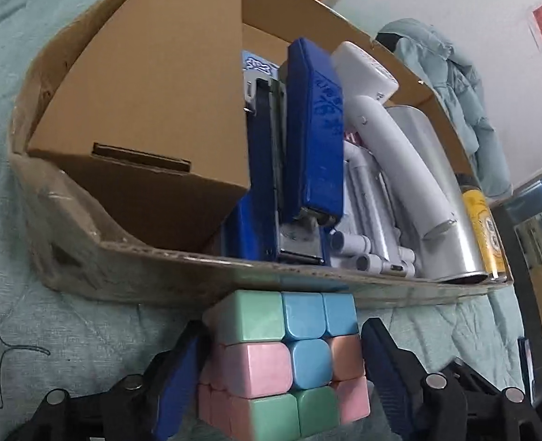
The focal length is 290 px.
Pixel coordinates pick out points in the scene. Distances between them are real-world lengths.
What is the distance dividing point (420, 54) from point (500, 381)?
64.4 cm

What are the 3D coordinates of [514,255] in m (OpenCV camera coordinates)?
(2.111, 0.249, 1.854)

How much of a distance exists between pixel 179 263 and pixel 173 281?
0.018 m

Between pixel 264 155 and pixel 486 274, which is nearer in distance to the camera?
pixel 264 155

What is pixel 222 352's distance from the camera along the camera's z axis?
0.098 m

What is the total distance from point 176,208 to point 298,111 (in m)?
0.069

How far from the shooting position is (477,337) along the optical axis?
29.3cm

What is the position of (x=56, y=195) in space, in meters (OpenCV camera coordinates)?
(-0.058, -0.008, 0.062)

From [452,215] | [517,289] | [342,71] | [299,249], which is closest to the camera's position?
[299,249]

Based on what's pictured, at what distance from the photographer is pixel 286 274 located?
0.097 metres

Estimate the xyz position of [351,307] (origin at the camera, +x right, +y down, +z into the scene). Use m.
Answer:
(0.034, 0.037, 0.116)

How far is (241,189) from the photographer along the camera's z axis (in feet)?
0.345

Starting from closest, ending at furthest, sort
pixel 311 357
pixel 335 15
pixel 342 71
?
1. pixel 311 357
2. pixel 342 71
3. pixel 335 15

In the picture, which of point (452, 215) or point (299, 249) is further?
point (452, 215)

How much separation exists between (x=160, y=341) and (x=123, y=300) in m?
0.027

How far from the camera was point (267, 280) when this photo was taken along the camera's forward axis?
9.9cm

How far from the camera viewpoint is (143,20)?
120 millimetres

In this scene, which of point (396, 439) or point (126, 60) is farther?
point (396, 439)

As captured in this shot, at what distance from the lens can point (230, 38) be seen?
0.497ft

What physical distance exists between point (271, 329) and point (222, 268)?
1.16 inches

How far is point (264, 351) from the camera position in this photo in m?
0.090

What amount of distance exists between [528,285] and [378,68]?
2629 mm

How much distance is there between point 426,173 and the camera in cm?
16.7
